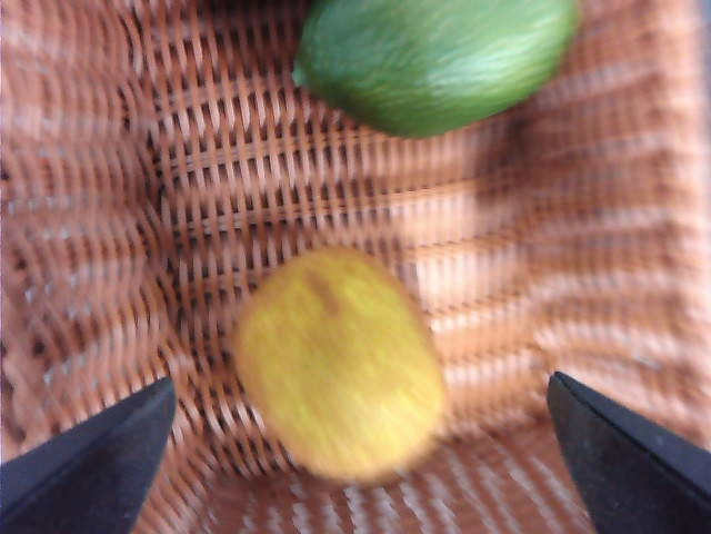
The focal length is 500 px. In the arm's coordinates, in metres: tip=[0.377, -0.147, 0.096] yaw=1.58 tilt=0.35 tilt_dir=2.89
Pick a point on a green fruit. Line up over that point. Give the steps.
Green fruit: pixel (413, 67)
Going straight down, the gripper lands at: (364, 379)
Error right in the picture: about 0.014 m
Error up in the picture: about 0.082 m
Picture right, in the arm's axes = (cos(yaw), sin(yaw)) = (cos(1.58), sin(1.58)) = (-0.009, 1.000)
Picture up, in the arm's axes = (-sin(yaw), cos(yaw)) = (-1.000, -0.009)
Move = error right * picture right + error up * picture up = 0.014 * (-0.009, 1.000) + 0.082 * (-1.000, -0.009) = (-0.082, 0.013) m
Target = tip + move = (0.377, -0.147) + (-0.082, 0.013) = (0.295, -0.134) m
Distance to move = sqrt((-0.082)^2 + 0.013^2) = 0.083 m
Lined up already (within 0.02 m)? 0.083 >= 0.02, so no
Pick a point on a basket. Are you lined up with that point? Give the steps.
Basket: pixel (171, 167)
Going straight down, the gripper lands at: (364, 379)
Error right in the picture: about -0.061 m
Error up in the picture: about 0.064 m
Picture right, in the arm's axes = (cos(yaw), sin(yaw)) = (cos(1.58), sin(1.58)) = (-0.009, 1.000)
Picture up, in the arm's axes = (-sin(yaw), cos(yaw)) = (-1.000, -0.009)
Move = error right * picture right + error up * picture up = -0.061 * (-0.009, 1.000) + 0.064 * (-1.000, -0.009) = (-0.063, -0.062) m
Target = tip + move = (0.377, -0.147) + (-0.063, -0.062) = (0.314, -0.209) m
Distance to move = sqrt((-0.063)^2 + (-0.062)^2) = 0.088 m
Lined up (within 0.02 m)? 0.088 >= 0.02, so no
